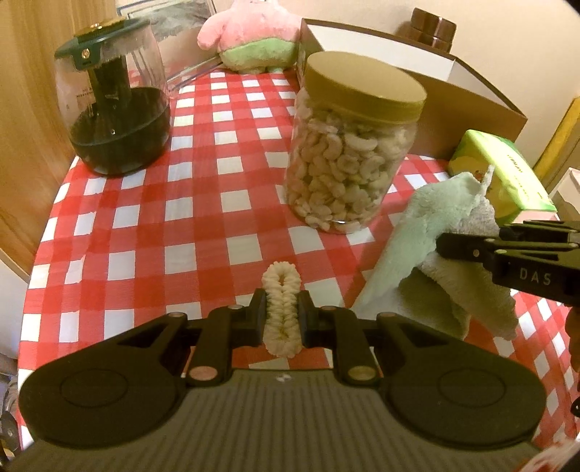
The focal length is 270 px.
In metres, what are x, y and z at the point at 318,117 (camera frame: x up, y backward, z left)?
(0.078, -0.175, -0.025)

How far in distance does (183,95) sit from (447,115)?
399 millimetres

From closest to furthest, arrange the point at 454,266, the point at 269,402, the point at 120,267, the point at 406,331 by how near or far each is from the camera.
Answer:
the point at 269,402, the point at 406,331, the point at 454,266, the point at 120,267

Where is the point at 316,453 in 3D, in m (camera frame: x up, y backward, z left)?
(-0.040, -0.036, -0.006)

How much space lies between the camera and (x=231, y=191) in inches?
10.60

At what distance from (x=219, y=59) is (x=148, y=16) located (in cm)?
18.3

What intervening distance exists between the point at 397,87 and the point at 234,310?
173 mm

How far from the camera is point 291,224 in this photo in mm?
252

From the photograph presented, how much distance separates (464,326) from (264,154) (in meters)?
0.274

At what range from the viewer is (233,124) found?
0.341m

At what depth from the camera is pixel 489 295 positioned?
0.146 m

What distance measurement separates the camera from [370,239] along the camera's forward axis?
0.826ft

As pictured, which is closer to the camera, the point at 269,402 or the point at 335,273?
the point at 269,402

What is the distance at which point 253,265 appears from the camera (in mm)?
224

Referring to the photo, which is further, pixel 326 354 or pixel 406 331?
pixel 326 354

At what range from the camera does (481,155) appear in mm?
249

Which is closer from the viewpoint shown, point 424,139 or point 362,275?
point 362,275

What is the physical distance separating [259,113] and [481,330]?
38.3 centimetres

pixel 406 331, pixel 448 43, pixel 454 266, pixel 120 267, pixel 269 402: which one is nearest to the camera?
pixel 269 402

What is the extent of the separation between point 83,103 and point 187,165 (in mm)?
139

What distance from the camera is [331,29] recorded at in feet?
1.285

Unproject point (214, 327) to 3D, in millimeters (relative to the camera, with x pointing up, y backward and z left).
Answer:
(-33, -85, 23)

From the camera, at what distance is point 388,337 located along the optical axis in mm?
80
